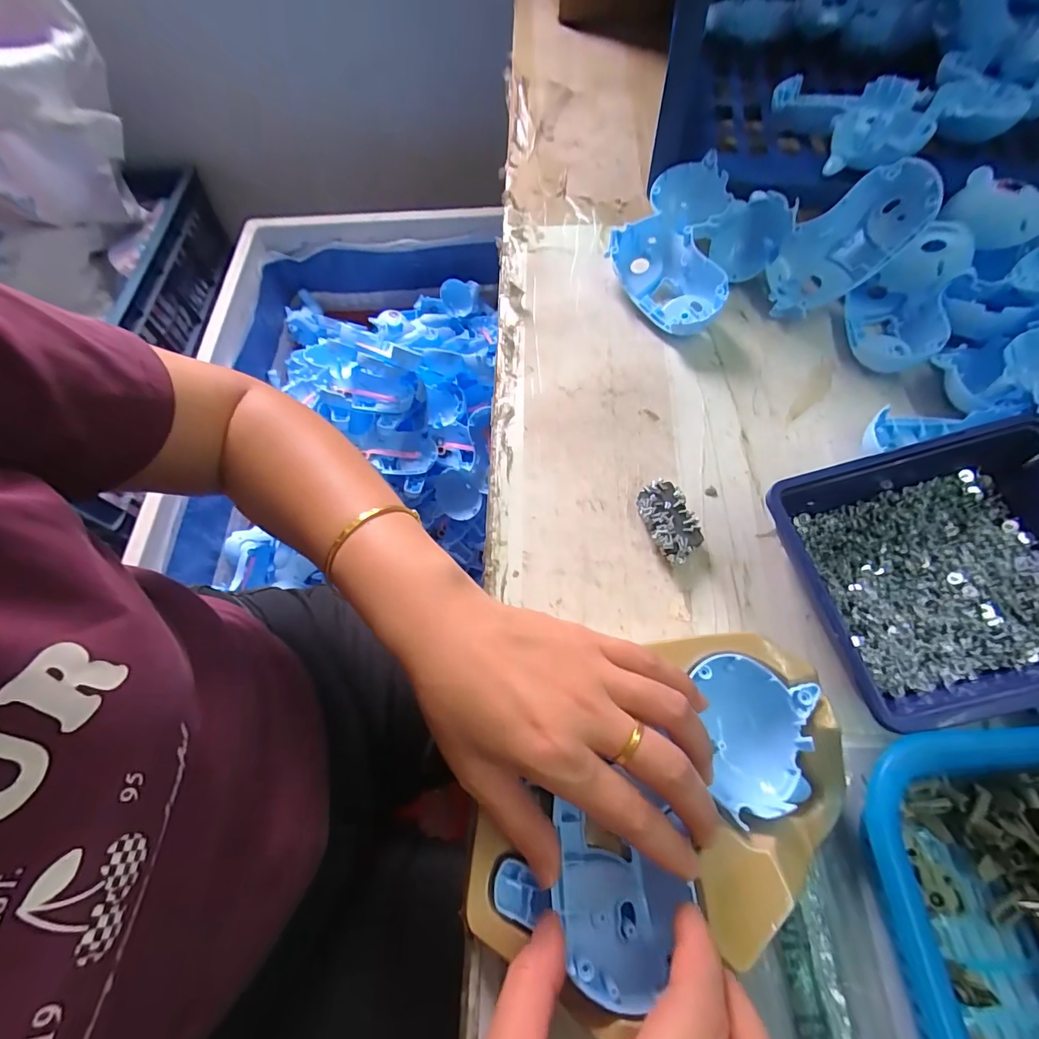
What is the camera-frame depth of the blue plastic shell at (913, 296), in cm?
38.2
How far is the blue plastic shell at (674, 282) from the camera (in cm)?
41.8
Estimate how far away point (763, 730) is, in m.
0.228
